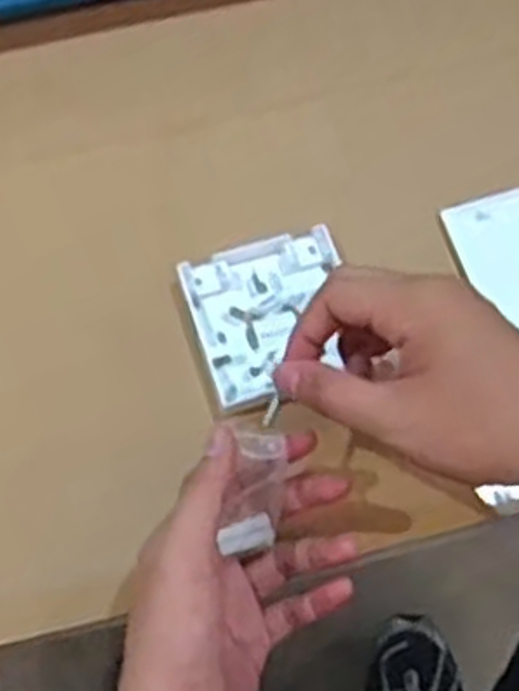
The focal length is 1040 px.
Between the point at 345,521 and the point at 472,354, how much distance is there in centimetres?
13.3

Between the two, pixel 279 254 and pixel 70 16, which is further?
pixel 70 16

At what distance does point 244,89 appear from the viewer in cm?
62.3

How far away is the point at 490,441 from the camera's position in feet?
1.442

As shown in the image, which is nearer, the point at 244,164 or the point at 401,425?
the point at 401,425

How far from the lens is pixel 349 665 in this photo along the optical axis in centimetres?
116.6

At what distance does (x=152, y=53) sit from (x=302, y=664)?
2.455ft

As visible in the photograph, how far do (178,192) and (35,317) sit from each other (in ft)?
0.368

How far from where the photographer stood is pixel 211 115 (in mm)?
626

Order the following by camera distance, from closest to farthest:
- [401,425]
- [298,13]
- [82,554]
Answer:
1. [401,425]
2. [82,554]
3. [298,13]

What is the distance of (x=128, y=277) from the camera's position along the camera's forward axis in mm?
623

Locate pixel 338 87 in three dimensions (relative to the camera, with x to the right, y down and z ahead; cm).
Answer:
(4.3, -14.3, 60.8)

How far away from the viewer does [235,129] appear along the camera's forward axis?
623mm

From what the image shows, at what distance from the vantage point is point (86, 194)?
623 mm

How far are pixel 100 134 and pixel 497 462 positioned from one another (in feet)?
1.052

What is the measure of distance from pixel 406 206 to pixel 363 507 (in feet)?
0.572

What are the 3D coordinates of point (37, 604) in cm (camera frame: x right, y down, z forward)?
(-11.5, 13.4, 52.5)

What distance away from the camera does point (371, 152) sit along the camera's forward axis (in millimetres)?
602

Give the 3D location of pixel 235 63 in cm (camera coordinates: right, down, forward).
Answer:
(-1.5, -16.2, 62.4)

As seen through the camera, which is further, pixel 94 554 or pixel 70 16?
pixel 70 16

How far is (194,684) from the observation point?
0.424m

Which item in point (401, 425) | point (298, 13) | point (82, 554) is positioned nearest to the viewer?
point (401, 425)

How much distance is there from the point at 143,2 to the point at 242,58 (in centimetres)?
8.3
